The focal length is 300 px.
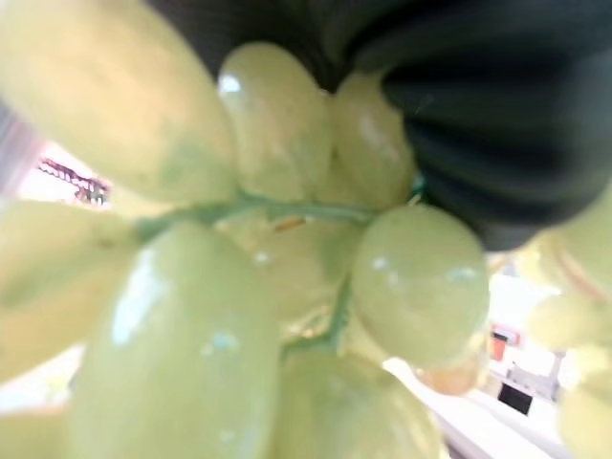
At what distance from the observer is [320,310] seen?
79mm

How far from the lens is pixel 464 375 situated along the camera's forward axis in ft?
0.281

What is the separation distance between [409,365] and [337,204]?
0.046m

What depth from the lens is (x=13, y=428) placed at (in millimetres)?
46

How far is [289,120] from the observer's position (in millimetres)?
67

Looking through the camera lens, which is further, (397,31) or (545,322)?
(545,322)

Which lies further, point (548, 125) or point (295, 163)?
point (295, 163)

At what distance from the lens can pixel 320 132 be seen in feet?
0.232

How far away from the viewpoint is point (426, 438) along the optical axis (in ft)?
0.203

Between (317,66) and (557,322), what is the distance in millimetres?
85

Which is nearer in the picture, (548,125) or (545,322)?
(548,125)

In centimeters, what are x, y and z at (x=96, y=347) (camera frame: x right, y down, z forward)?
(-3.5, 1.6, 4.9)

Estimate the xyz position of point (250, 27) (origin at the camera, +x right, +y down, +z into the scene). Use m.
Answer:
(-0.013, -0.047, 0.064)

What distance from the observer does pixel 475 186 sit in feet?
0.195

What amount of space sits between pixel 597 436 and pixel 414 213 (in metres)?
0.070

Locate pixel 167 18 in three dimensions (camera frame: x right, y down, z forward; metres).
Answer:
(-0.030, -0.048, 0.062)

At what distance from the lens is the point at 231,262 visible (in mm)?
54

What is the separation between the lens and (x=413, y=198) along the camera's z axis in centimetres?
7.4

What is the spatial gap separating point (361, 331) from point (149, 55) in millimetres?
70

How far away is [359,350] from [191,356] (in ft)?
0.136
